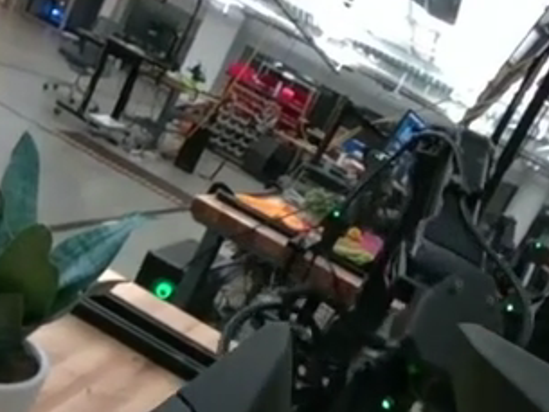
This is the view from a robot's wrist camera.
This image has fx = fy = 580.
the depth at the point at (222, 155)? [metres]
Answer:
5.373 metres
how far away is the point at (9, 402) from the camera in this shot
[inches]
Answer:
18.1 inches
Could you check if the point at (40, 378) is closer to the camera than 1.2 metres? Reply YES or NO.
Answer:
YES
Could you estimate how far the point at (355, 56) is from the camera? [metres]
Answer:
5.205 metres
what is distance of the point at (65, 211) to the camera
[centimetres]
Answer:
383.3 centimetres
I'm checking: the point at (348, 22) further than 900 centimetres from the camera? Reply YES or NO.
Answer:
NO
